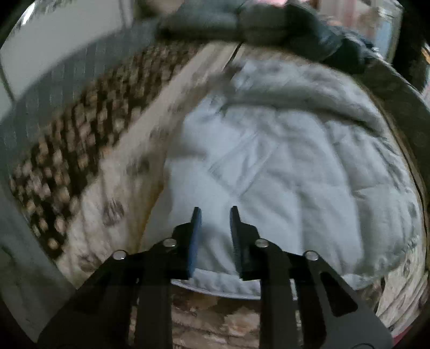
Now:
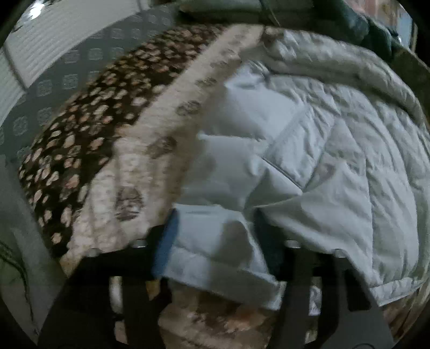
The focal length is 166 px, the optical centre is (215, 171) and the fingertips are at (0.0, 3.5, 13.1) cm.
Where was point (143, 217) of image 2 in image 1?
[125, 224]
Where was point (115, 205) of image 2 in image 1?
[103, 215]
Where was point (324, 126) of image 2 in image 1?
[263, 151]
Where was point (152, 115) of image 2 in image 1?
[130, 138]
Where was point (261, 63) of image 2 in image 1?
[221, 94]
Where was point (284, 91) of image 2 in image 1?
[235, 122]
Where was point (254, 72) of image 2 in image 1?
[213, 104]
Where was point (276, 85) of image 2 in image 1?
[229, 116]
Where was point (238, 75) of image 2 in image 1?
[199, 108]
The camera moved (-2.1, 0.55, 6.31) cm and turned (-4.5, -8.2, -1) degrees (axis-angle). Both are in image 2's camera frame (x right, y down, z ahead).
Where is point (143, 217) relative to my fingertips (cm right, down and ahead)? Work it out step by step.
Match in image 1: (125, 224)
Lens distortion: too large to triangulate
Depth by eye: about 17.5 cm
Right of the camera: about -8.3 cm
Down from the camera: about 5.4 cm
Offset = (right, down, depth) - fingertips = (-8.3, 5.4, 17.5) - (0.0, 3.5, 13.1) = (-8.3, 1.9, 4.4) cm
Would closing now pinch that exact spot? no
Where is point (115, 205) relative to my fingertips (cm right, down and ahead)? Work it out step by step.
Match in image 1: (103, 215)
Lens distortion: too large to triangulate
Depth by eye: about 18.6 cm
Right of the camera: about -13.0 cm
Down from the camera: about 4.5 cm
Offset = (right, down, depth) - fingertips = (-13.0, 4.5, 18.6) - (0.0, 3.5, 13.1) = (-13.0, 1.0, 5.5) cm
Would closing now pinch that exact spot? no
